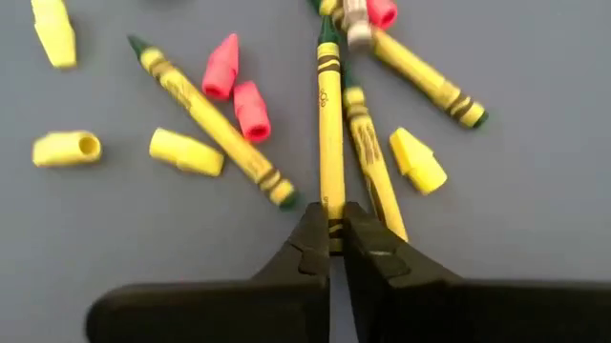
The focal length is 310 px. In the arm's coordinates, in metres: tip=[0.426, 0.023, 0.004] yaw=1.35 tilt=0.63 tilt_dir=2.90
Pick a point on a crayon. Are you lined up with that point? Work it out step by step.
Crayon: at (274, 185)
Going straight down, the gripper lands at: (335, 225)
Offset right in the image ≈ -0.021 m
Offset up in the image ≈ 0.013 m
Image right, in the arm's axes = (cos(yaw), sin(yaw)) = (cos(1.35), sin(1.35)) = (0.219, 0.976)
Image up, in the arm's axes = (-sin(yaw), cos(yaw)) = (-0.976, 0.219)
Move = offset right × image right + offset up × image up = -0.021 × (0.219, 0.976) + 0.013 × (-0.976, 0.219) = (-0.017, -0.018) m
Target = tip + move = (0.426, 0.023) + (-0.017, -0.018) = (0.409, 0.005) m
Distance to move = √((-0.017)² + (-0.018)²) = 0.025 m
Lined up (within 0.02 m)? 0.025 ≥ 0.02, so no
